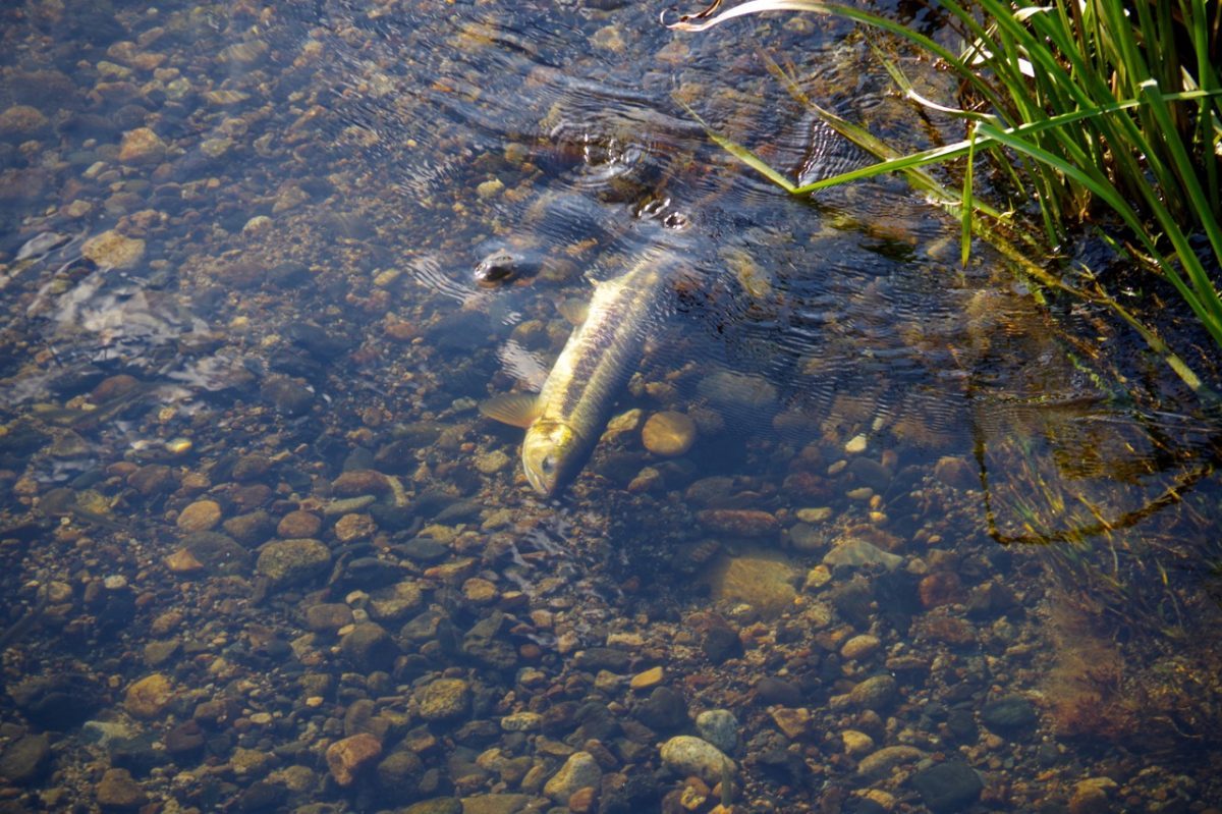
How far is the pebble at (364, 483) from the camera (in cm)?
460.9
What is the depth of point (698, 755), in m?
3.72
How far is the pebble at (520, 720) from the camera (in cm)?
391.8
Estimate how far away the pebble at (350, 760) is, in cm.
379.9
